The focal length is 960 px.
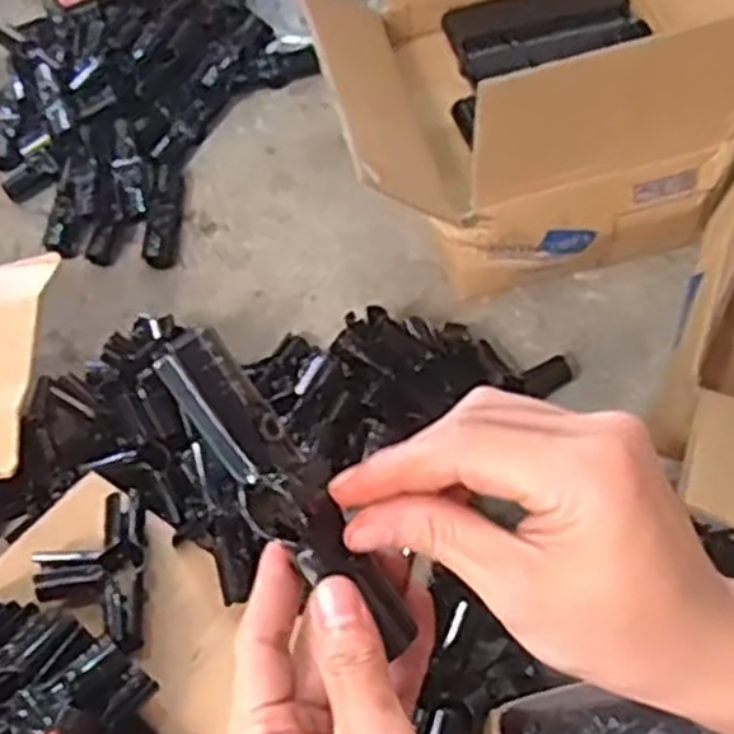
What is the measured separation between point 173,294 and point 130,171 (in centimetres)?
15.2

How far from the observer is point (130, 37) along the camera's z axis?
1190 millimetres

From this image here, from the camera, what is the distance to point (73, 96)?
113.1cm

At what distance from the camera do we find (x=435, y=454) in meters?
0.30

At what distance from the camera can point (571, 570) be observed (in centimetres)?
29.6

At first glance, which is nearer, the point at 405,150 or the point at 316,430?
the point at 316,430

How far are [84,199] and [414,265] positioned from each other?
1.216 ft

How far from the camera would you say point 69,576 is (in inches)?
27.44

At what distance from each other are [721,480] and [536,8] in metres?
0.62

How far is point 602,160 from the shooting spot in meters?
0.95

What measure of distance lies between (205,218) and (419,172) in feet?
0.94

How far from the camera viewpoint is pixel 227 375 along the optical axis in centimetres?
32.8

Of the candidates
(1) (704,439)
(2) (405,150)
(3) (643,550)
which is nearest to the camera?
(3) (643,550)

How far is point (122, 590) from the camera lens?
2.317 ft

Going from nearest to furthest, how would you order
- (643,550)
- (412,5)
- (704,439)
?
(643,550), (704,439), (412,5)

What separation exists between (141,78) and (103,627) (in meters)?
0.71

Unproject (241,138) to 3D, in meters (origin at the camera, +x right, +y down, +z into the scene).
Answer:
(-0.152, -0.264, 1.168)

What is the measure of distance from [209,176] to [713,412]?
2.064 feet

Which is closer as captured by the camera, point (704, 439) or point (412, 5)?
point (704, 439)

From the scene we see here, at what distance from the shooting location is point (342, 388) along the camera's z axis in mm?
851

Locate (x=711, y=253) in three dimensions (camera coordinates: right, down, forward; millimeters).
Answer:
(311, -97, 912)

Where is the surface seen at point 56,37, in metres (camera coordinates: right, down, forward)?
(-0.380, -0.393, 1.203)
